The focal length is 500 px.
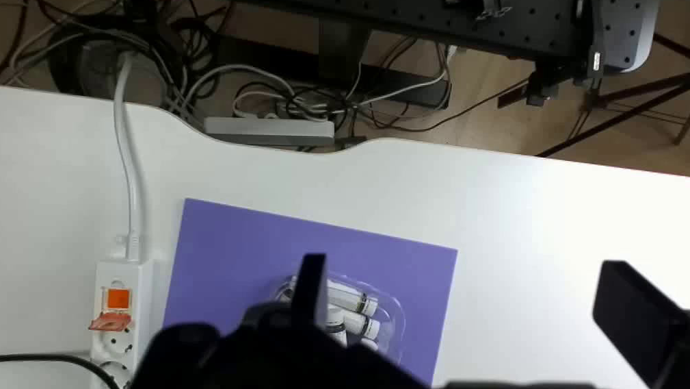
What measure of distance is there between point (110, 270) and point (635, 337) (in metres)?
0.524

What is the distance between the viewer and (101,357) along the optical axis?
54.2 centimetres

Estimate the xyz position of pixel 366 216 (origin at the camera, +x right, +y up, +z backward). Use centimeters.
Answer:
(2.5, -2.6, -59.2)

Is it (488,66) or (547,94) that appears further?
(488,66)

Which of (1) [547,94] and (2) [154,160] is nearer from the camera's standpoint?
(2) [154,160]

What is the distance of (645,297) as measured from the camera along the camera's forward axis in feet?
0.418

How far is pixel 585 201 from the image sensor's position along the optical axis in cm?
61.1

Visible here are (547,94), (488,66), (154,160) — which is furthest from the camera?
(488,66)

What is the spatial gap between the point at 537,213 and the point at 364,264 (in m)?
0.223

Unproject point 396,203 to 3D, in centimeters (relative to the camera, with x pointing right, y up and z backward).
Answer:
(6.2, -1.0, -59.4)

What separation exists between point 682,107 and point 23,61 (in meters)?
1.904

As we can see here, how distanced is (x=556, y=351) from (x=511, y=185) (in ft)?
0.723

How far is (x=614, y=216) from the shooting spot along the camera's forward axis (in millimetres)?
615

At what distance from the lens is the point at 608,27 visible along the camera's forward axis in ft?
1.846

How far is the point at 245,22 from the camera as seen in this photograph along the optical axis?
1.397m

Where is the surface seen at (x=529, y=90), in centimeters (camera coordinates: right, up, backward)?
(23.7, 13.3, -64.0)

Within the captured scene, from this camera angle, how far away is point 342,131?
1435 mm

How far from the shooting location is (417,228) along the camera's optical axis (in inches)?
23.49

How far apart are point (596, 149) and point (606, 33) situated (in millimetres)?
1106

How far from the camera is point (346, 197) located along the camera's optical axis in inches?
23.21

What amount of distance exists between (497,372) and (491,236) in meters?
0.172

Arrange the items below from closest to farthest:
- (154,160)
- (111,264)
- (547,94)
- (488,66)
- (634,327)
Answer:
(634,327), (111,264), (154,160), (547,94), (488,66)

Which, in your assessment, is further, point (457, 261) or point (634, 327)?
point (457, 261)
